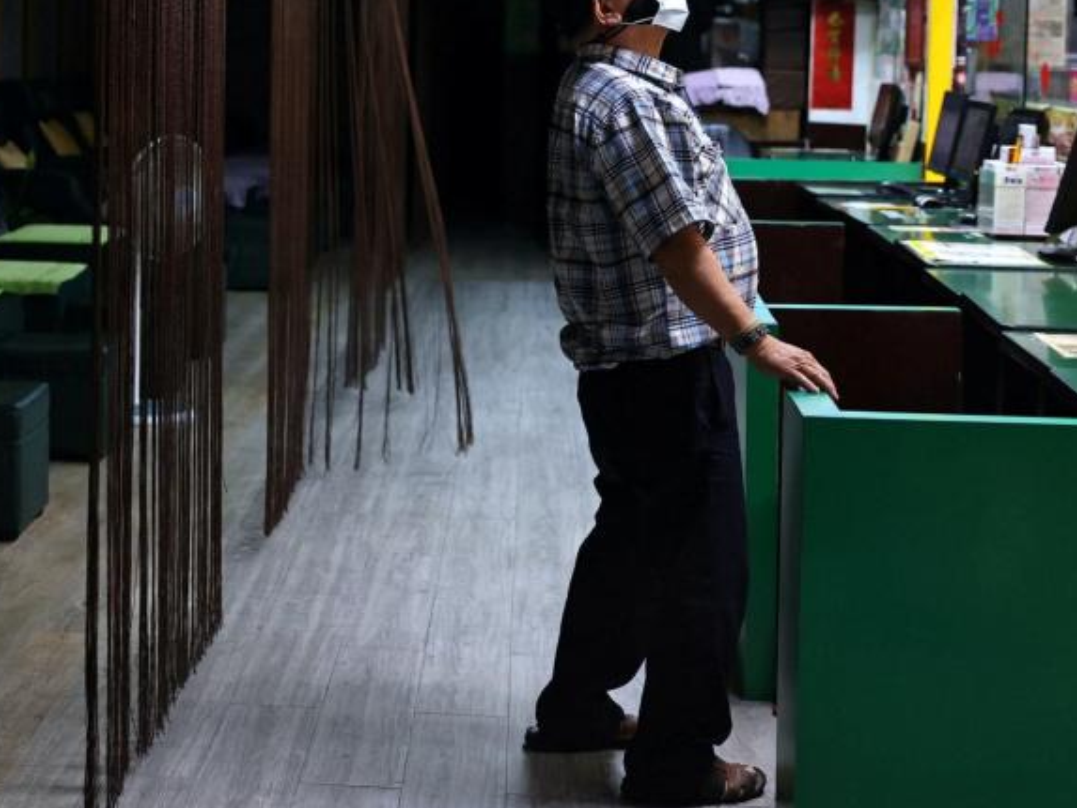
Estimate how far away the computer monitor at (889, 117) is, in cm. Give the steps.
Opposite edges: (898, 83), (877, 161)
True span ≈ 34.8 cm
Apparent span = √((898 − 877)² + (161 − 83)²) = 81 px
Focal length ≈ 2090 px
Distance = focal length × true span / apparent span = 2090 × 34.8 / 81 = 897.9 cm
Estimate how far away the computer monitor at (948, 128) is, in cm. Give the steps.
Opposite edges: (958, 90), (936, 173)
True span ≈ 29.2 cm
Apparent span = √((958 − 936)² + (173 − 90)²) = 86 px
Distance = focal length × true span / apparent span = 2090 × 29.2 / 86 = 709.6 cm
